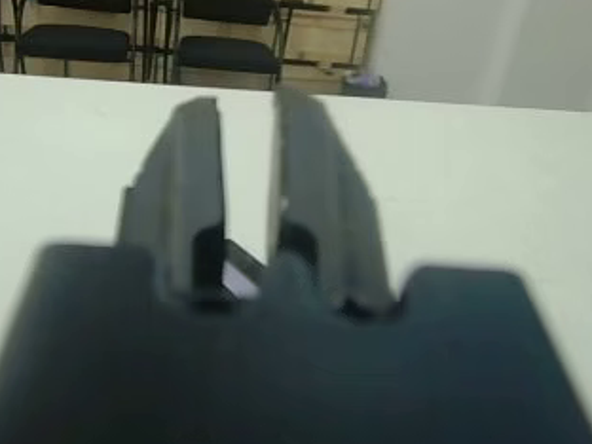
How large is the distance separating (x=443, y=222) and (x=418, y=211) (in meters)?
0.020

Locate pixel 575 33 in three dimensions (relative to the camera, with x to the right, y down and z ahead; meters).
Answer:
(1.404, -0.954, 2.862)

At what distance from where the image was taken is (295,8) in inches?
103.88

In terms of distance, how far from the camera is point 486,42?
112.78 inches

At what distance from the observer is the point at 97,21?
2432mm

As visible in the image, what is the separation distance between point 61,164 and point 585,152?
52.5 cm

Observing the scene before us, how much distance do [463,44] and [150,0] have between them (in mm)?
1584

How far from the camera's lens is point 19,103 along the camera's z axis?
50.7 centimetres

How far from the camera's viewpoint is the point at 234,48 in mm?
2276

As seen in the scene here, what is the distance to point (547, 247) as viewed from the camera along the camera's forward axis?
0.410m

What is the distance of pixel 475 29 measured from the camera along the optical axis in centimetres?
283.0

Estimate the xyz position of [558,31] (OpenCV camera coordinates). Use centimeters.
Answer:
(131.7, -96.2, 285.1)

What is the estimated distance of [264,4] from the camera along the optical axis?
2.374m

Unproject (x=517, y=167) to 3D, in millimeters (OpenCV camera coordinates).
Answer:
(205, -52, 541)

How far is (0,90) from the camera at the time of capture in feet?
1.750

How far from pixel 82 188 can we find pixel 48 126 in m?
0.130
